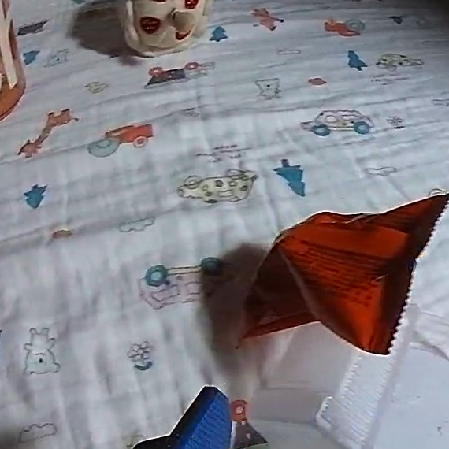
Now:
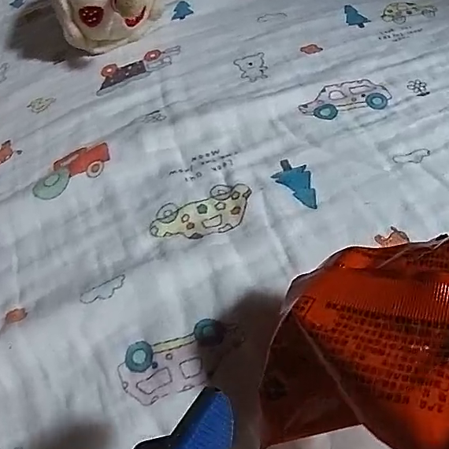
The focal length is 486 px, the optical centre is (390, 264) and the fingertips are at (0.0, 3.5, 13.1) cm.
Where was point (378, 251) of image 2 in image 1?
[342, 216]
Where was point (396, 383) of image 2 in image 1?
[340, 286]
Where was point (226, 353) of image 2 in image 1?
[222, 282]
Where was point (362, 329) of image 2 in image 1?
[323, 257]
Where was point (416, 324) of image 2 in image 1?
[359, 256]
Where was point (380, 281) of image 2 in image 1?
[340, 231]
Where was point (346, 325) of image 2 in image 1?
[313, 254]
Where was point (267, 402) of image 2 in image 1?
[248, 308]
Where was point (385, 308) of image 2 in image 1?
[340, 246]
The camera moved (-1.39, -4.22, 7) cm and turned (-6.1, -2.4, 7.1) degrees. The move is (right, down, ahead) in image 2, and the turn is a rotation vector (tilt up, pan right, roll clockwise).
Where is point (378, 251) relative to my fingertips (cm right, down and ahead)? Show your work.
In image 1: (342, 216)
Lens distortion: small
Corrected for the turn = (342, 216) rotated by (6.1, 2.4, -7.1) degrees = (353, 169)
Parallax in y = 169 − 251 = -82 px
Pixels from centre = 169 − 264 = -95 px
Depth = (focal length × move down − pixels from centre × move ahead) / parallax = (486 × (-4.22) − (-95) × 7) / (-82) = (-2050.92 − (-665)) / (-82) = -1385.92 / (-82) = 16.9 cm
Right of the camera = (x − centre x) × depth / focal length = (378 − 390) × 16.9 / 486 = -0.4 cm
Down from the camera = (y − centre y) × depth / focal length = (251 − 264) × 16.9 / 486 = -0.5 cm
From the fingertips = (right, down, depth) − fingertips = (-0.4, -0.5, 16.9) − (0.0, 3.5, 13.1) = (-0.4, -4.0, 3.8) cm
Is that point where the fingertips would close? no
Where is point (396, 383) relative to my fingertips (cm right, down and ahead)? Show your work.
In image 1: (340, 286)
Lens distortion: small
Corrected for the turn = (340, 286) rotated by (6.1, 2.4, -7.1) degrees = (360, 239)
Parallax in y = 239 − 383 = -144 px
Pixels from centre = 239 − 264 = -25 px
Depth = (focal length × move down − pixels from centre × move ahead) / parallax = (486 × (-4.22) − (-25) × 7) / (-144) = (-2050.92 − (-175)) / (-144) = -1875.92 / (-144) = 13.0 cm
Right of the camera = (x − centre x) × depth / focal length = (396 − 390) × 13.0 / 486 = 0.2 cm
Down from the camera = (y − centre y) × depth / focal length = (383 − 264) × 13.0 / 486 = 3.2 cm
From the fingertips = (right, down, depth) − fingertips = (0.2, 3.2, 13.0) − (0.0, 3.5, 13.1) = (0.2, -0.3, -0.1) cm
Is that point where the fingertips would close? yes
